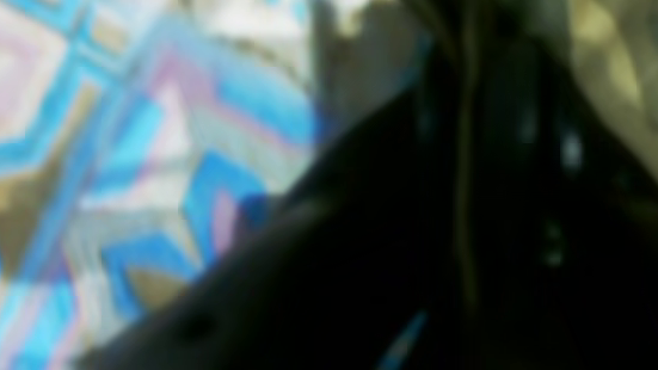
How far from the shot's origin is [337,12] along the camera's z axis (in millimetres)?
106

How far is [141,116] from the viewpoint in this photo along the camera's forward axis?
11.9 centimetres

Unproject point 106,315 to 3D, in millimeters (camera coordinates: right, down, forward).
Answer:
(-38, 23, 133)

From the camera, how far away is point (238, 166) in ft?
0.391

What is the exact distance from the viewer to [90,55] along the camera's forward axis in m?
0.118

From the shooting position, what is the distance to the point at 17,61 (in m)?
0.120

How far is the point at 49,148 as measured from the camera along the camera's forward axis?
124 mm

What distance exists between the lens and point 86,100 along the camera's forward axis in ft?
0.395

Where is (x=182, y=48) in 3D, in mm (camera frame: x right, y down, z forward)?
(-23, -23, 114)

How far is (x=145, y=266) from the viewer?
0.421 feet

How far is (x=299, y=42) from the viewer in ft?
0.362

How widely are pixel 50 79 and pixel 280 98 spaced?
0.122ft

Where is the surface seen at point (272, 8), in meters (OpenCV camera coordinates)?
(-0.009, -0.029, 0.109)
